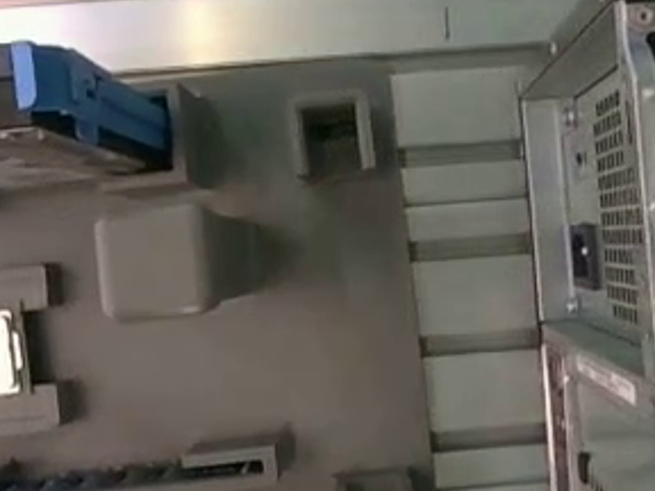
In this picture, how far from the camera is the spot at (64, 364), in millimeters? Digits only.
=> 378
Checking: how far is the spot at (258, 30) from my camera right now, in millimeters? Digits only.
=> 380
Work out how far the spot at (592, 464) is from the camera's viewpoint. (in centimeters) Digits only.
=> 28.7
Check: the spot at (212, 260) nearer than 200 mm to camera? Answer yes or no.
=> No.
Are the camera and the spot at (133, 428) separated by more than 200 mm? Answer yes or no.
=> Yes.
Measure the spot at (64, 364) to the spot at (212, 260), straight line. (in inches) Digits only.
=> 6.4
